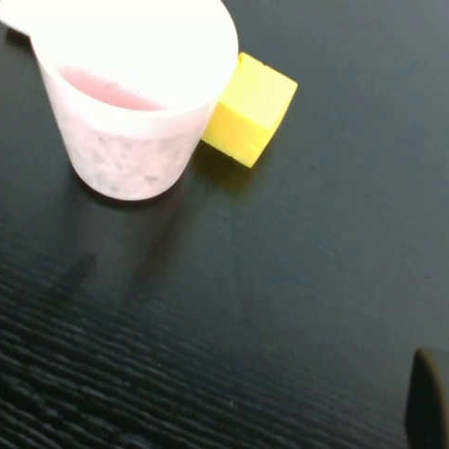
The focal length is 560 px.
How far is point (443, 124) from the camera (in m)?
0.367
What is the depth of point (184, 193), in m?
0.305
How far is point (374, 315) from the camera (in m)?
0.300
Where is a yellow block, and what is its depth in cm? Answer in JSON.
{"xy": [250, 109], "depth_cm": 29.4}
